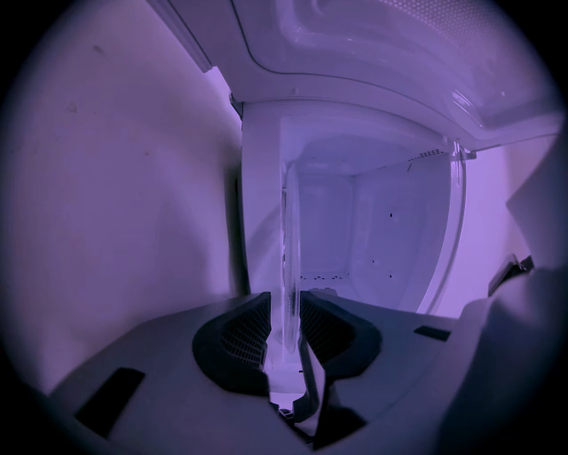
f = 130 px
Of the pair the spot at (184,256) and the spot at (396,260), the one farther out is the spot at (396,260).
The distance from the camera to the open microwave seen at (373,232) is 270 mm.
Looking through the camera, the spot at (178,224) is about 62 mm away.
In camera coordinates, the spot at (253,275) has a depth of 119 mm.
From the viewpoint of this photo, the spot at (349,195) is 333 mm away.
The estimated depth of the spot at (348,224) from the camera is 352 mm.
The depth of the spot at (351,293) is 300 mm.
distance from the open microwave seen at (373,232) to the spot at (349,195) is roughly 119 mm
